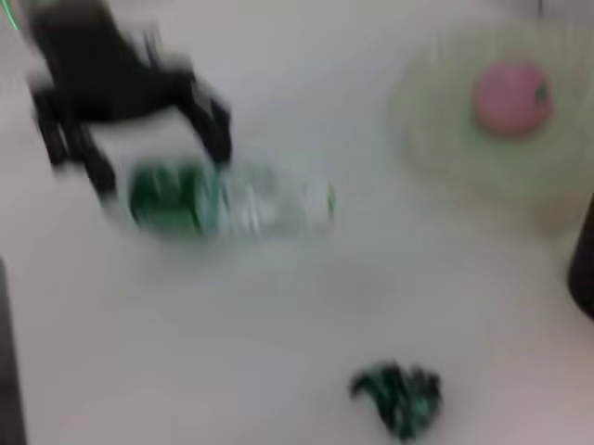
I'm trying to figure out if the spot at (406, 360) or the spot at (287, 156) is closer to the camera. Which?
The spot at (406, 360)
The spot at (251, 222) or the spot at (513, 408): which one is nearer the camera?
The spot at (513, 408)
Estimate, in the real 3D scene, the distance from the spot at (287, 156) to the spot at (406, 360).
Approximately 0.245 meters
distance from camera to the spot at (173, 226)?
Approximately 0.429 meters
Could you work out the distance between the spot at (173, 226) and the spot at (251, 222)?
Approximately 0.060 meters
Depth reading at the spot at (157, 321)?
Approximately 0.413 meters
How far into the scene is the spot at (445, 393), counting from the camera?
Approximately 0.338 meters
